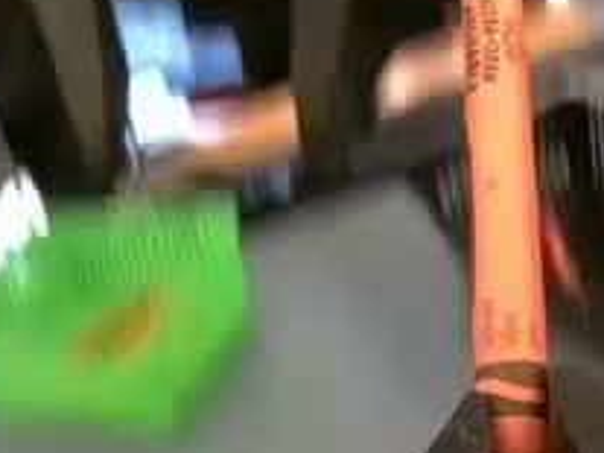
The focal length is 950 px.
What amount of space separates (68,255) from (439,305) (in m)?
0.228

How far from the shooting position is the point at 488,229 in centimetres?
11.1

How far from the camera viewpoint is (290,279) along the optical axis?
51.9cm

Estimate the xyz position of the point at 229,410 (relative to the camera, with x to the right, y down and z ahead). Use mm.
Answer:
(-33, 86, 446)

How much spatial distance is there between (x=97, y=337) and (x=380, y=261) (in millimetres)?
160

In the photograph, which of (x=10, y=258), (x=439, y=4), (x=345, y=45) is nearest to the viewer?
(x=345, y=45)

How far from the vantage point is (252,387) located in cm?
45.4

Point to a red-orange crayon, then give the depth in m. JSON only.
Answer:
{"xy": [491, 135], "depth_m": 0.118}

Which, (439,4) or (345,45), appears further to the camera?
(439,4)

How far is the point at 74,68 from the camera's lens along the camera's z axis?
0.205m

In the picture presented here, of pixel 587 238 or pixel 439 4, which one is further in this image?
pixel 587 238

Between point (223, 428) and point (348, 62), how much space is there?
270 millimetres

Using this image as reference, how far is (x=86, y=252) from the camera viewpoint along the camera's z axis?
0.551 meters

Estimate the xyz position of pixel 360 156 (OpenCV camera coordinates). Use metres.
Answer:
(0.036, -0.042, 0.570)

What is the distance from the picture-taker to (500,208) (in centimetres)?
11.2

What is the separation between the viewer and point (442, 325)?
0.440 meters

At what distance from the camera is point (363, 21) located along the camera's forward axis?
0.714ft

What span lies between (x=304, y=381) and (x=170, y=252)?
11.7 cm
